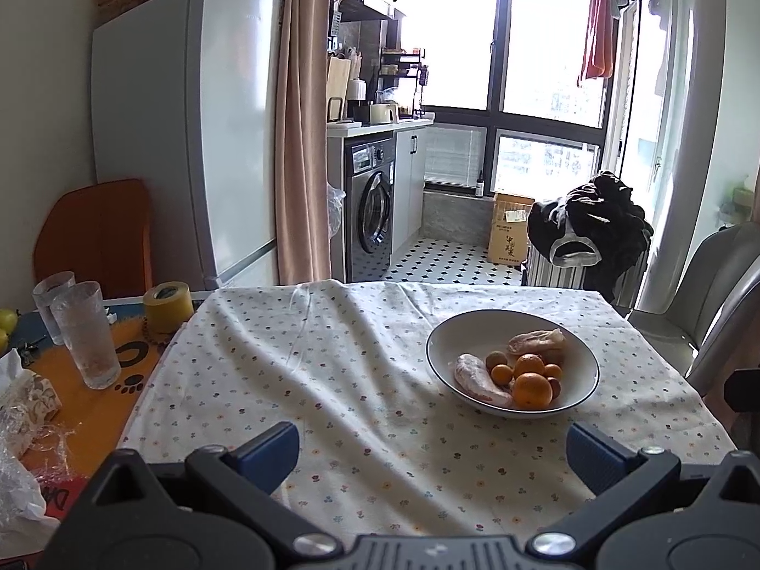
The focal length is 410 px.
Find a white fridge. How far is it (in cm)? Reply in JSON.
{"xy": [184, 69], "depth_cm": 72.5}
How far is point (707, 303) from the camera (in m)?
1.14
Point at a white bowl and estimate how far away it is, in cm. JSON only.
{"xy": [483, 332], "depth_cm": 53.4}
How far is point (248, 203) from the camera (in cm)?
109.3
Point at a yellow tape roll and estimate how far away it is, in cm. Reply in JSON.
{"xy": [169, 310], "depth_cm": 50.8}
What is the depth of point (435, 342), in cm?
48.5
